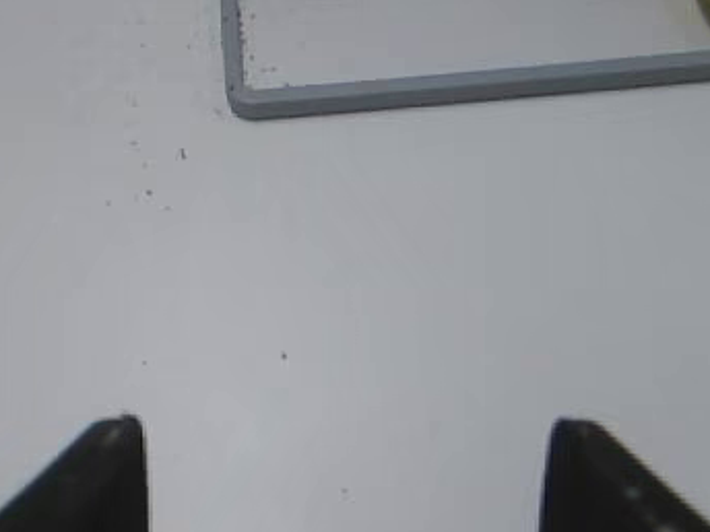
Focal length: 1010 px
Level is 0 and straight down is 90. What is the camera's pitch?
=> 63°
